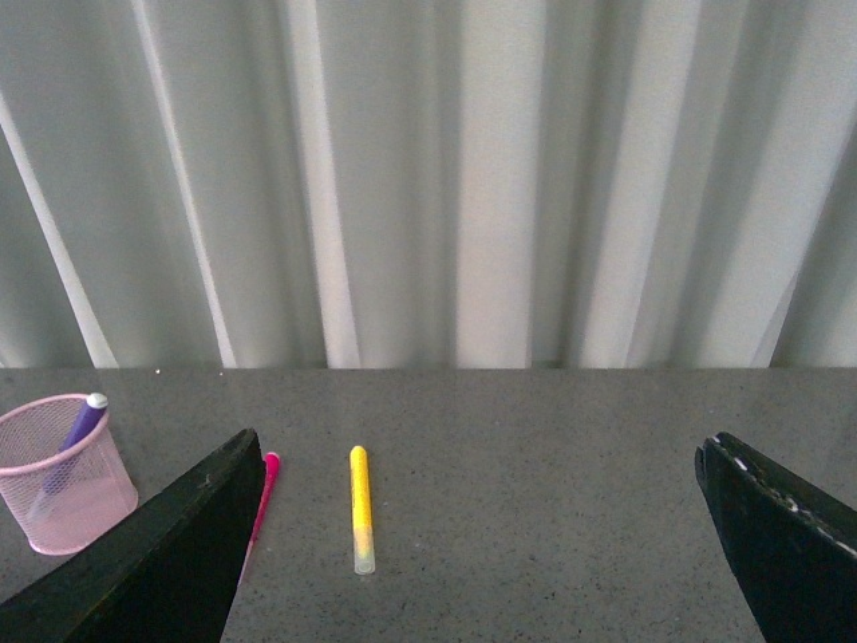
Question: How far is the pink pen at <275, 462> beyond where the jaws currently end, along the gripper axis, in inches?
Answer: 11.6 in

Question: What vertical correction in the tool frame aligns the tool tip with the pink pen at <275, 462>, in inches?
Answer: down by 11.5 in

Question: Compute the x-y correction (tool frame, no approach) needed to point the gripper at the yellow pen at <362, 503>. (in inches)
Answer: left by 2.6 in, then down by 11.2 in

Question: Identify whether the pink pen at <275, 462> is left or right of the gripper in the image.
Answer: left

